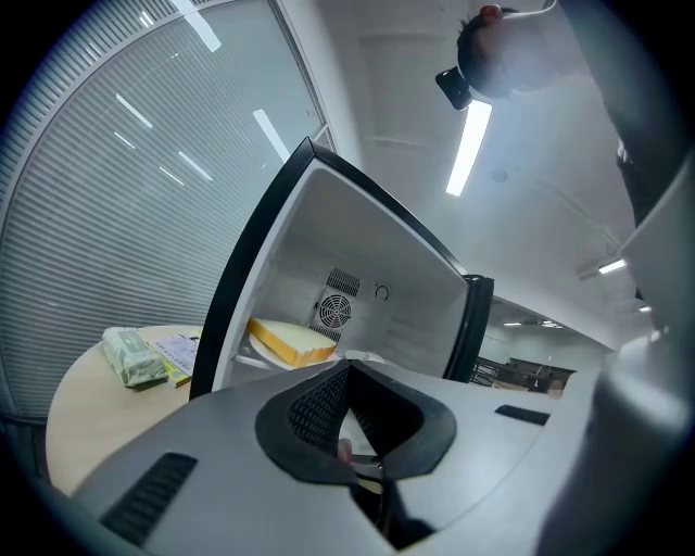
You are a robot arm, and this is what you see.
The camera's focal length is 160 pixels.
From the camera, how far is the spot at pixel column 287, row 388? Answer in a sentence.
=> Its depth is about 6.9 centimeters.
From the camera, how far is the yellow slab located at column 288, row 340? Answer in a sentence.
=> Its depth is about 20.2 centimeters.
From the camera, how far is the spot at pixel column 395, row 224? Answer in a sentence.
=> Its depth is about 21.6 centimeters.
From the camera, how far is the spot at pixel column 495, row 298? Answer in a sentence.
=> Its depth is about 232.3 centimeters.
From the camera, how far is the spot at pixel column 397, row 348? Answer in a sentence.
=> Its depth is about 39.8 centimeters.
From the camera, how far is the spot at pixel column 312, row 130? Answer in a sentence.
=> Its depth is about 103.0 centimeters.
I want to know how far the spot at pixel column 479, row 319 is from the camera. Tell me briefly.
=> 28.2 centimeters, roughly.
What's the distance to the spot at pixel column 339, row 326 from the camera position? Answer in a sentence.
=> It's about 39.5 centimeters away.
